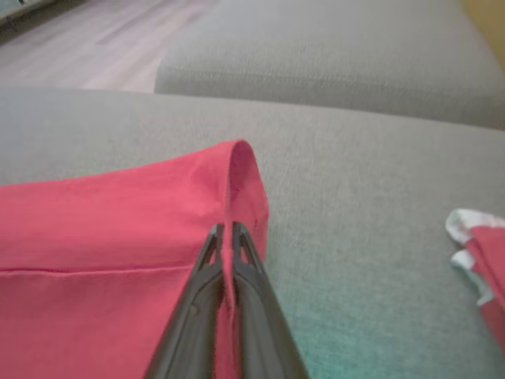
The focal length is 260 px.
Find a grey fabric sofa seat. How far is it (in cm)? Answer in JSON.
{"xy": [391, 57], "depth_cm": 34.6}
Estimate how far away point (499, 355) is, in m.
0.11
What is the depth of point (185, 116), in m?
0.25
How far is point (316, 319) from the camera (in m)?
0.12
